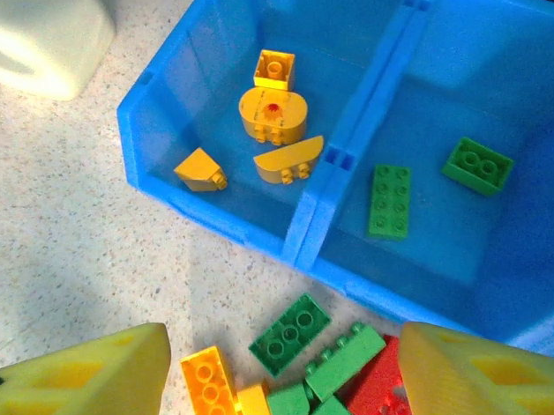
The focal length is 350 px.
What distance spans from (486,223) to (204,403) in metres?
0.28

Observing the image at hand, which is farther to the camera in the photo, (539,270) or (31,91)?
(31,91)

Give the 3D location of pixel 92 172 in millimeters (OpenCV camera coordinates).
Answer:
(-188, -36, 350)

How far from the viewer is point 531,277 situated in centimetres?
22.2

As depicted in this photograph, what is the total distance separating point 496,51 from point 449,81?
1.93 inches

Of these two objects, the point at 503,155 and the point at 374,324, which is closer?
the point at 374,324

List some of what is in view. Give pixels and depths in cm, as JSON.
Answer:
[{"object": "bin", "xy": [215, 222], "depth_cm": 27.3}]

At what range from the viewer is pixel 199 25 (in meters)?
0.26

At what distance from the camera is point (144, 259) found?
0.32 metres

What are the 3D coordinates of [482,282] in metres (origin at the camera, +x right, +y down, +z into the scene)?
(0.169, 0.061, 0.279)

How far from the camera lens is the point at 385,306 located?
0.24 m

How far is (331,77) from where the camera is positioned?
0.35 m

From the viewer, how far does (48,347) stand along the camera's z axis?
0.30 metres

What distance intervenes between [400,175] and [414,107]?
8.6 centimetres

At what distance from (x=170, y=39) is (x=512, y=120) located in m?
0.31

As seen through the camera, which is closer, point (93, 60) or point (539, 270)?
point (539, 270)

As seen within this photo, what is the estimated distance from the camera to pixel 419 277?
294 mm

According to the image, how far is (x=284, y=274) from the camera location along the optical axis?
307 millimetres
